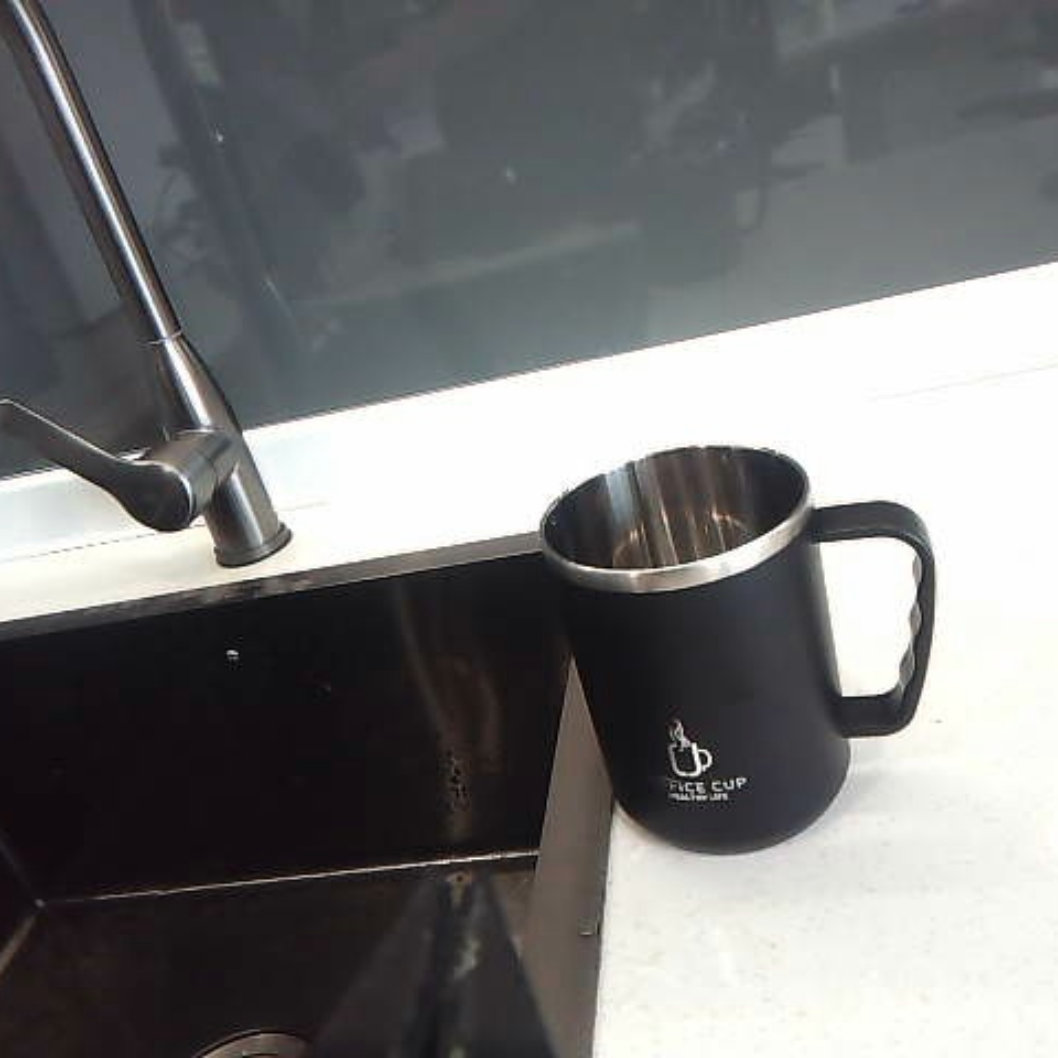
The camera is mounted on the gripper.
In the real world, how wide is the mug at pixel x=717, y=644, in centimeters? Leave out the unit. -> 10.8
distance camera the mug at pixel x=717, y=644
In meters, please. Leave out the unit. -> 0.279
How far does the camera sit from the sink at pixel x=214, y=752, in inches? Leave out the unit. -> 23.7
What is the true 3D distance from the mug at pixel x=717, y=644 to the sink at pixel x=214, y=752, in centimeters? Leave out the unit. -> 42.2
